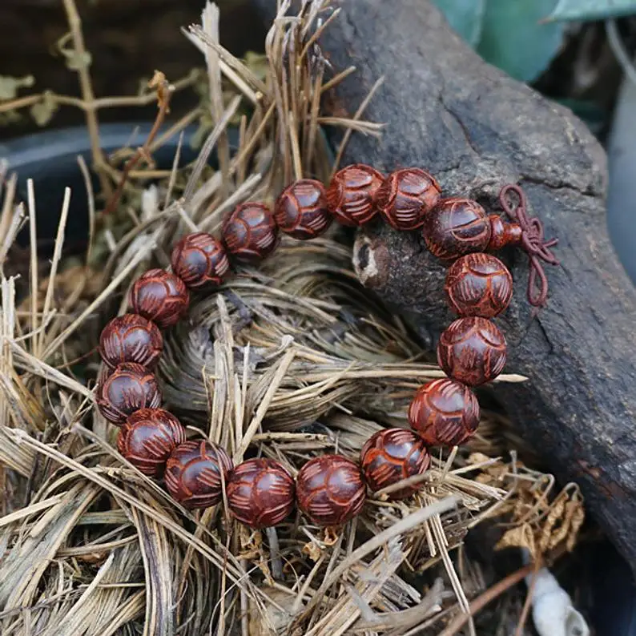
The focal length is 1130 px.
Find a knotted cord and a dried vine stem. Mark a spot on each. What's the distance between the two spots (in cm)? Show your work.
Knotted cord: at (531, 243), depth ≈ 21.0 cm
Dried vine stem: at (146, 146), depth ≈ 23.9 cm
Difference across the image ≈ 7.9 cm
Depth difference = 23.9 - 21.0 = 2.9 cm
Straight-line distance = sqrt(difference across the image^2 + depth difference^2) = sqrt(7.9^2 + 2.9^2) = 8.4 cm
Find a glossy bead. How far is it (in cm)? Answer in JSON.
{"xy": [260, 493], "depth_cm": 19.5}
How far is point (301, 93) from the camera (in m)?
0.231
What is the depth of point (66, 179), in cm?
26.4
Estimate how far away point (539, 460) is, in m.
0.226
